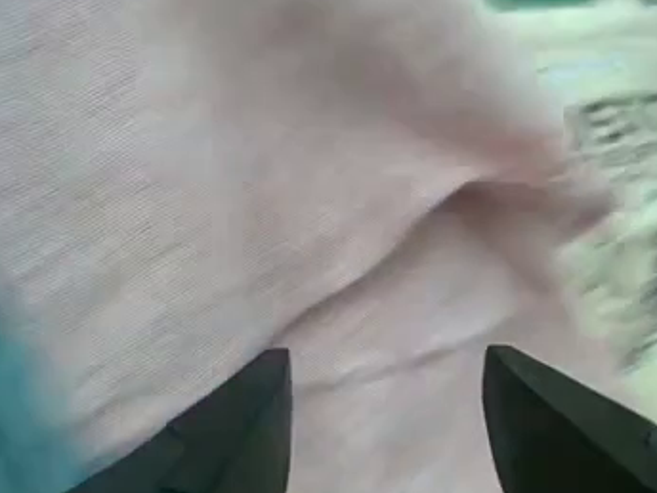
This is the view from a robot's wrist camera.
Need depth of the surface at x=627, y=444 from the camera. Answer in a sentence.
I'd estimate 2.7 in.
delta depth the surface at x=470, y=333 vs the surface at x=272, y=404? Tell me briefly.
Roughly 8.7 in farther from the camera.
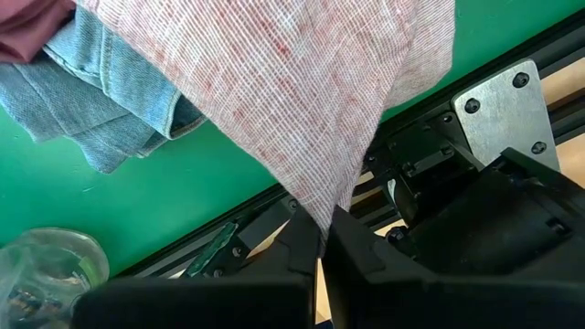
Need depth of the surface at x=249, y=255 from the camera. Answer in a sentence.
I'd estimate 9.2 in.
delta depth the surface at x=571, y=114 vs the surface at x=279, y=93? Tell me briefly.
Roughly 4.8 in farther from the camera.
